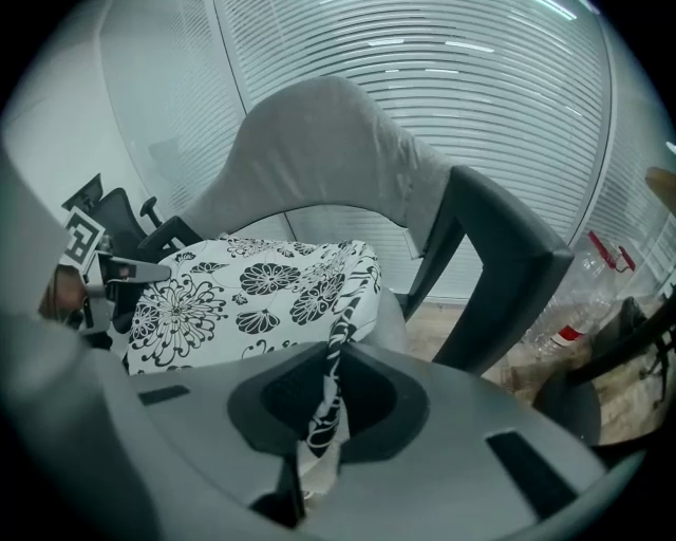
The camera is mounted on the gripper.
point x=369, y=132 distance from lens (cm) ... 19.7
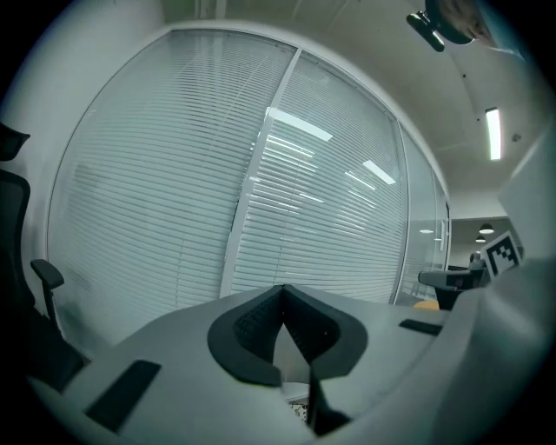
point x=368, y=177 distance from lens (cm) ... 64.2
